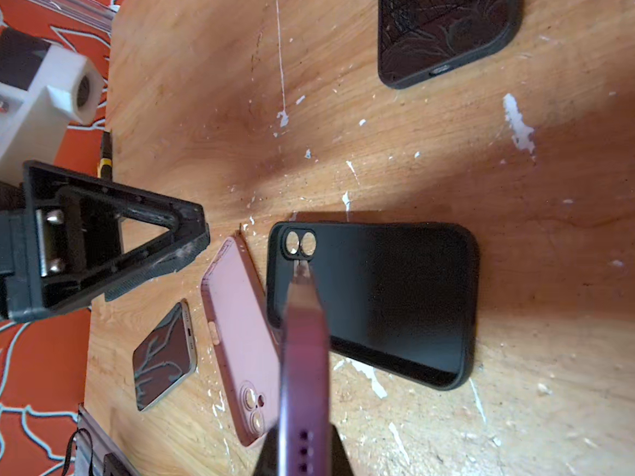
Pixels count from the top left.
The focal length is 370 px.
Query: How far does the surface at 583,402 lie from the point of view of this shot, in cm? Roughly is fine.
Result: It's roughly 14cm from the lens.
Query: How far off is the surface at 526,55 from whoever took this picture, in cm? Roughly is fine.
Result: Close to 17cm.
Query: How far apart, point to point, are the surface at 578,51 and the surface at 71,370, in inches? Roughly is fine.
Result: About 33in apart.
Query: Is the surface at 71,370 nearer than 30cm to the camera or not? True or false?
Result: false
